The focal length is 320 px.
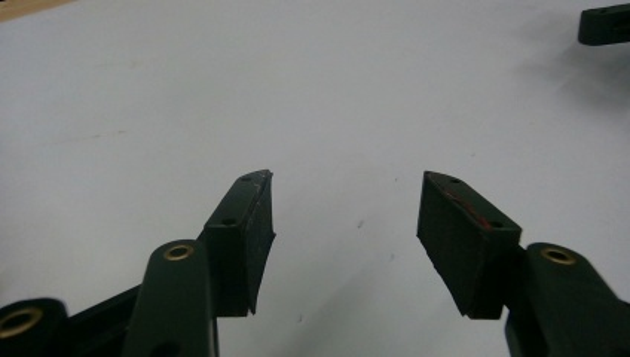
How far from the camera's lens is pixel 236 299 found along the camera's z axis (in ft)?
0.249

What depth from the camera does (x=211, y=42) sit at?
0.843ft

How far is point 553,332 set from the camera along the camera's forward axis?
0.171 ft

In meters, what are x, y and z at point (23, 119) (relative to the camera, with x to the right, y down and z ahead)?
(-0.183, -0.037, 0.201)

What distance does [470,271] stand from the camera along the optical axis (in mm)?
75

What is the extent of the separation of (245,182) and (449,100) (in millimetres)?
180

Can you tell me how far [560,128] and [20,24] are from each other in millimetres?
415

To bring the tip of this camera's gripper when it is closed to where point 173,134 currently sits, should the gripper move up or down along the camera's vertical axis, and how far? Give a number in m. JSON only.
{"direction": "up", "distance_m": 0.035}

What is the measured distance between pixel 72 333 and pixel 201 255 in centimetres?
2.6

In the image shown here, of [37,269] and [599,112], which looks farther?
[599,112]

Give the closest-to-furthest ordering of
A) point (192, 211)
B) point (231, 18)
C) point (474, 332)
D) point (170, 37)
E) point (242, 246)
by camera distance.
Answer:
1. point (242, 246)
2. point (474, 332)
3. point (192, 211)
4. point (170, 37)
5. point (231, 18)

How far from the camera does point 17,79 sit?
223 mm

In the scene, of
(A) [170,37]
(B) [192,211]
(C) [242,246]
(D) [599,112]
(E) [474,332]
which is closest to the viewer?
(C) [242,246]

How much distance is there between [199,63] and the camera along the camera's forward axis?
24.0 centimetres

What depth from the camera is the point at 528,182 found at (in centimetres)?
18.4

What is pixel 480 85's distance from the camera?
0.768ft

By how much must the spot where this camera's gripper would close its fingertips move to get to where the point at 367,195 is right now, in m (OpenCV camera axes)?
(0.019, 0.002, 0.062)

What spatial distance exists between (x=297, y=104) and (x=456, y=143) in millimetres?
105

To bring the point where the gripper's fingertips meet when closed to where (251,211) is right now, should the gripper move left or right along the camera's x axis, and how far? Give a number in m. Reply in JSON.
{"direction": "left", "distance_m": 0.025}

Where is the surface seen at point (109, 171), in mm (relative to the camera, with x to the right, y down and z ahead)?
(-115, -4, 180)

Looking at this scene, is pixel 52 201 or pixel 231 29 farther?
pixel 231 29

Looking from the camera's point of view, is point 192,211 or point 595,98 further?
point 595,98

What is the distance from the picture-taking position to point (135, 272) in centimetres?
14.7

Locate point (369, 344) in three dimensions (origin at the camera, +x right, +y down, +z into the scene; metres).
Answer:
(0.022, 0.068, 0.132)

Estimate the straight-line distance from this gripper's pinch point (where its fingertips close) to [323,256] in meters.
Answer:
0.051

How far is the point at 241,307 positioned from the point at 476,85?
0.230 m

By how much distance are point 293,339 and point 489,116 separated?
0.608ft
